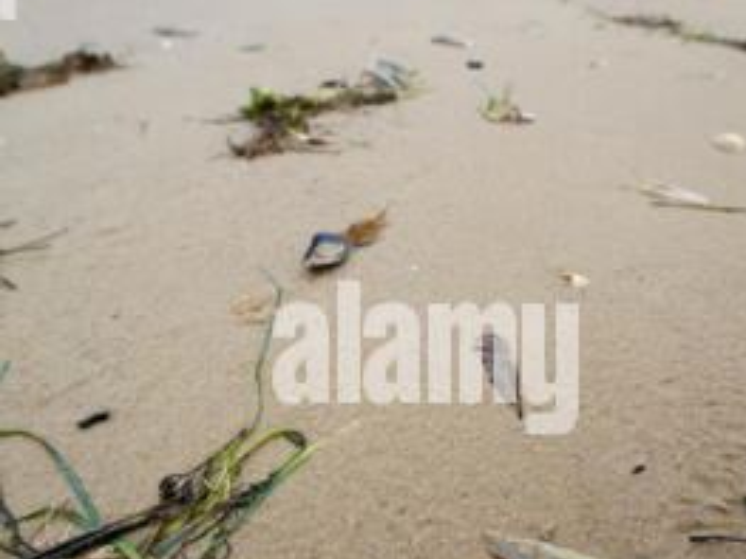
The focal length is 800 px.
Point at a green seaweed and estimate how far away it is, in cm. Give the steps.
Position in the image: (313, 106)
Edge pixels: (231, 143), (409, 75)
Size in pixels = sqrt((409 - 231)^2 + (143 - 75)^2) = 191 px
Physical size ≈ 27.0 cm
Depth = focal length * physical size / size in pixels = 800 * 27.0 / 191 = 113.1 cm
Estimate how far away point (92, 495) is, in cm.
57.1
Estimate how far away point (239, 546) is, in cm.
53.8
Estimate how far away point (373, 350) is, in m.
0.69
